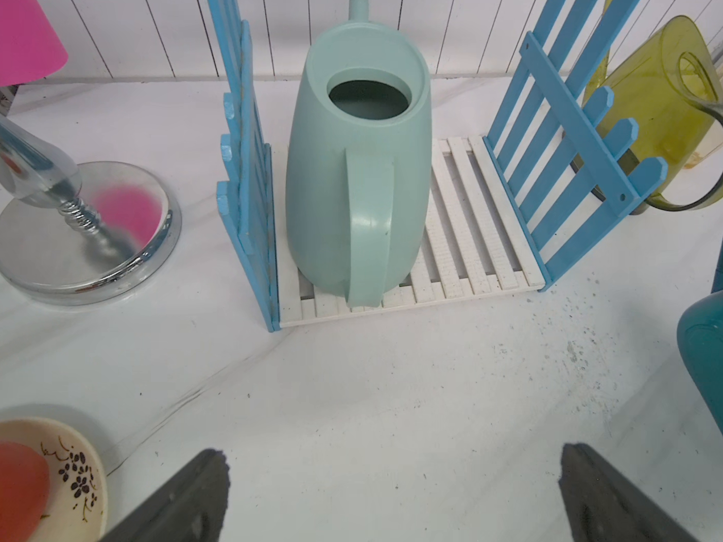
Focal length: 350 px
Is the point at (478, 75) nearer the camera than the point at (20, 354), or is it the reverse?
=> point at (20, 354)
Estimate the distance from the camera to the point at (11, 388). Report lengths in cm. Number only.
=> 28.4
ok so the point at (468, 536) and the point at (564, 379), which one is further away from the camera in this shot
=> point at (564, 379)
